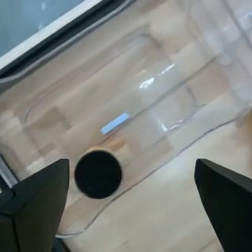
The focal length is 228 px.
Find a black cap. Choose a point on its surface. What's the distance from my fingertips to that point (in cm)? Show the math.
Where the fingertips would meet: at (134, 167), depth ≈ 11.0 cm
Black cap: at (97, 173), depth ≈ 21.1 cm
Forward = object depth - fingertip depth = 21.1 - 11.0 = 10.1 cm
Right of the fingertips ≈ -2.5 cm
Down from the fingertips ≈ 2.3 cm
Total distance = √(forward² + right² + down²) = √(10.1² + (-2.5)² + 2.3²) = 10.7 cm
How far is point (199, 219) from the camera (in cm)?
32.6
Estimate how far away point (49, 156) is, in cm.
32.0
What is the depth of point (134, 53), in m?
0.328
